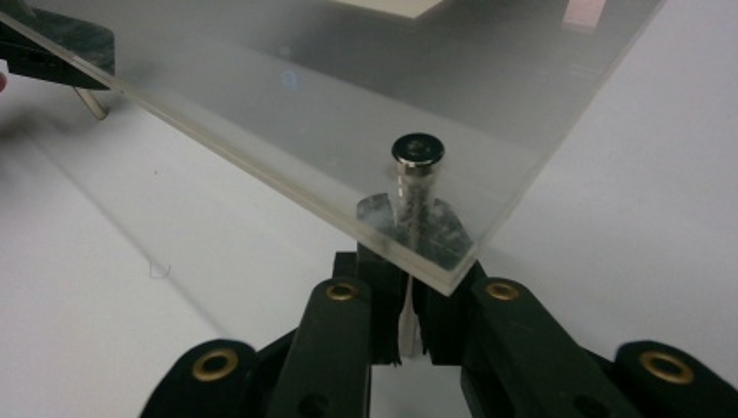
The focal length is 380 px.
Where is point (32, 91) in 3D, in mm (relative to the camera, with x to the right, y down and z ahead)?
(-220, -76, 246)

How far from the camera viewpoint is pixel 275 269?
133 mm

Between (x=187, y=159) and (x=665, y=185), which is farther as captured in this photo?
(x=187, y=159)

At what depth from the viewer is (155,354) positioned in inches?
4.87

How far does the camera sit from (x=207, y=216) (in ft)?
0.50

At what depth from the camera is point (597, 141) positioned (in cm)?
13.5

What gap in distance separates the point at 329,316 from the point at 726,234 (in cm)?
12.0

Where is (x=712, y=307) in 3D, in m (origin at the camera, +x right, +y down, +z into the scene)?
(0.091, 0.026, 0.099)

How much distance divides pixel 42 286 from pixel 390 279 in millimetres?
156

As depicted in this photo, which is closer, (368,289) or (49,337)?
(368,289)

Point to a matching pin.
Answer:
[416, 157]

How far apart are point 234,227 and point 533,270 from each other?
4.25 inches

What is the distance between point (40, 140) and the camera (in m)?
0.21

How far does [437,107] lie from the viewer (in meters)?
0.13

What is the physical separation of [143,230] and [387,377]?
117 mm

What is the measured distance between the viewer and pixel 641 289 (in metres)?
0.10

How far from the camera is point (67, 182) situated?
0.607 feet

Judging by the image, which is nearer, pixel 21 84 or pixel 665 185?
pixel 665 185
